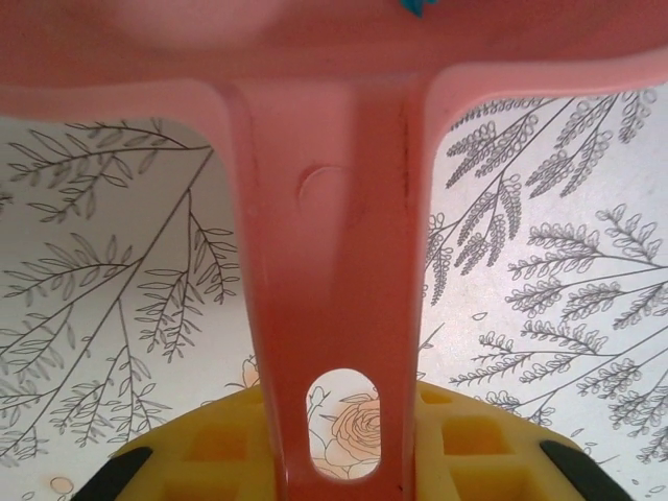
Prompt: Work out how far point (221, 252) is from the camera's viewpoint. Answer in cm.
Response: around 11.0 cm

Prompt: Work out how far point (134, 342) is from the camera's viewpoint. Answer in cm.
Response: around 12.2 cm

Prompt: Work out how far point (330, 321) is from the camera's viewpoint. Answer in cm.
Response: around 6.0 cm

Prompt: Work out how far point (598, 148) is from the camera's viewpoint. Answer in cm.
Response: around 10.0 cm

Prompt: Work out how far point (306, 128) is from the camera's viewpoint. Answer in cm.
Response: around 5.1 cm

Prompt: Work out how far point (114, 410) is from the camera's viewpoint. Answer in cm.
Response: around 13.2 cm

